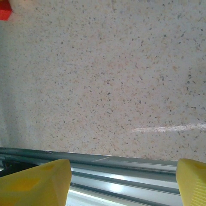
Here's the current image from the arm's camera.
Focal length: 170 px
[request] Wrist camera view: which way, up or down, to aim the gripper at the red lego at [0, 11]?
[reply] up
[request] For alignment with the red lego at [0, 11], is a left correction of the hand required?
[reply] yes
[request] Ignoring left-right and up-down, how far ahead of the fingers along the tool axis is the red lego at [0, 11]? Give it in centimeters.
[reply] 27.1 cm
